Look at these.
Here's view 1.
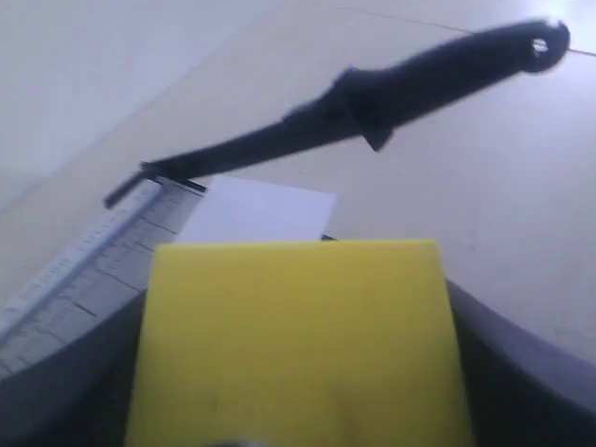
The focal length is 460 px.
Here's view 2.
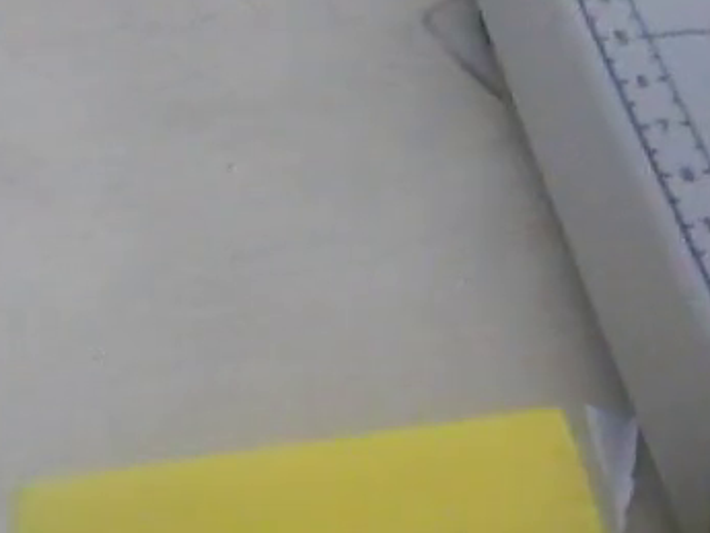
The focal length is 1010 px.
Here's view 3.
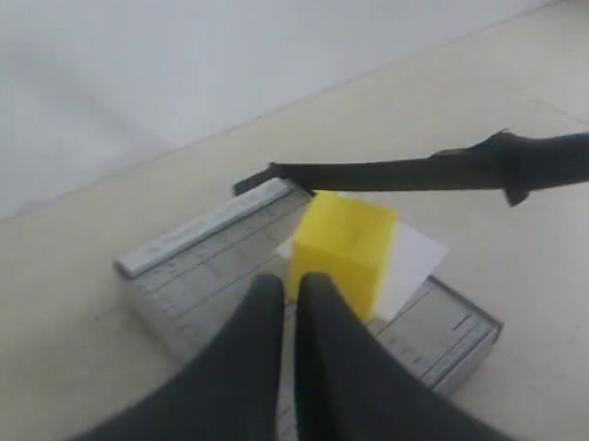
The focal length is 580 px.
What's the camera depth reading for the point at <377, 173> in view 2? 20 cm
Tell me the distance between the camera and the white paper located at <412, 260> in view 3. 46 cm
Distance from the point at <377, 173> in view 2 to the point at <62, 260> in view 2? 6 cm
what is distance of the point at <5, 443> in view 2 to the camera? 16 cm
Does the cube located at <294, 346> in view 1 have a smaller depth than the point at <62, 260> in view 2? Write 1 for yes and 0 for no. 1
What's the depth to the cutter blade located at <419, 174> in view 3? 40 cm
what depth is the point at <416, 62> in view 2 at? 22 cm
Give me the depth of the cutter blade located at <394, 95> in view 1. 21 cm
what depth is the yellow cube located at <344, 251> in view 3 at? 38 cm
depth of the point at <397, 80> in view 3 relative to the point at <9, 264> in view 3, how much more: 26 cm
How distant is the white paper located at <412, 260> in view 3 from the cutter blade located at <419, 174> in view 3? 9 cm
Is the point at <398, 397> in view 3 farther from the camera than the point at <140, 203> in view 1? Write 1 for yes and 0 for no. 0
